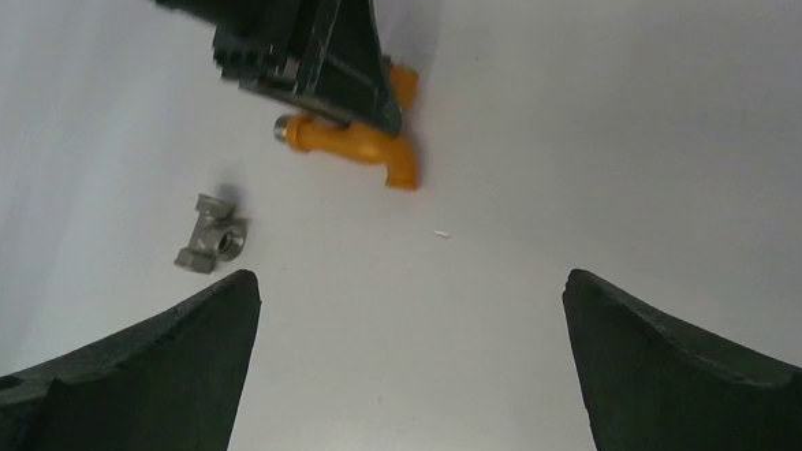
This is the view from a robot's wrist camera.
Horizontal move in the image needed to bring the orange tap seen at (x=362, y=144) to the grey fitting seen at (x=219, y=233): left.
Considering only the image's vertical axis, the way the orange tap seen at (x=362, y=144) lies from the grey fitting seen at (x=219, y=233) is up.
